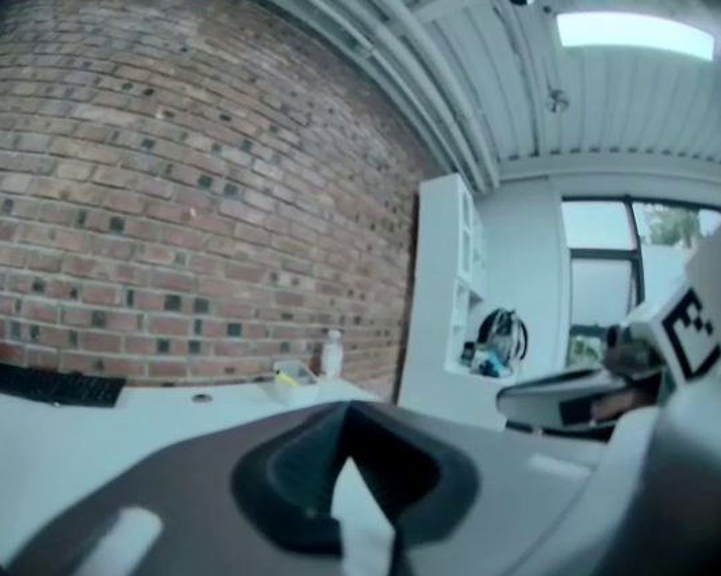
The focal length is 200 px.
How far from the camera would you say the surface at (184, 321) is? Close to 41.8 cm.
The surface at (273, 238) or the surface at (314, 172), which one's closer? The surface at (273, 238), by the look of it.
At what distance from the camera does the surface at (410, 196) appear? Somewhere near 127.0 cm.
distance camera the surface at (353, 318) Somewhere near 89.4 cm.
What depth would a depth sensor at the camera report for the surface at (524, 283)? Approximately 171.1 cm.
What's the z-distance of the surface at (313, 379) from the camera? That's 51.8 cm.
